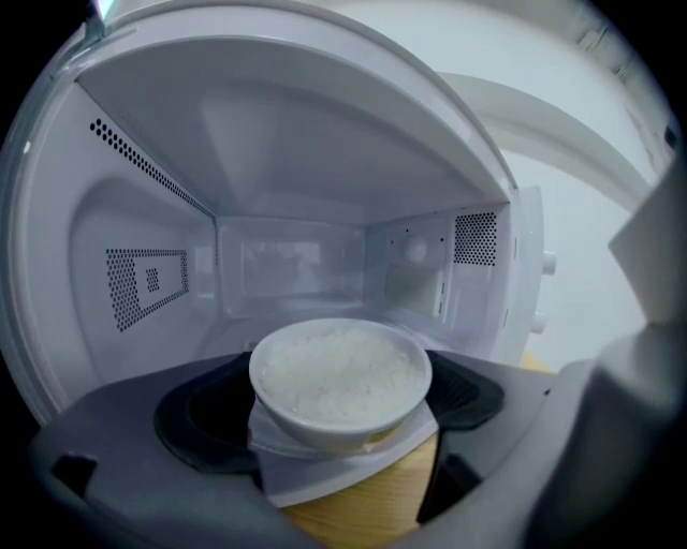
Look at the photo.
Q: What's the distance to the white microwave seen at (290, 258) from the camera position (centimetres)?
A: Looks like 29.1 cm.
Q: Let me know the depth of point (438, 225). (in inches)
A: That's 7.4 in.
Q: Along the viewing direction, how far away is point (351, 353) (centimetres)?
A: Somewhere near 10.4 cm.
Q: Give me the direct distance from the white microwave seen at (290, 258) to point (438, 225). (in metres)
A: About 0.247 m, straight-line.
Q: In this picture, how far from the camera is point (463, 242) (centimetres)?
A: Depth: 16.3 cm.
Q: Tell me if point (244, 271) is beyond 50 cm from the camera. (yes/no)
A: No
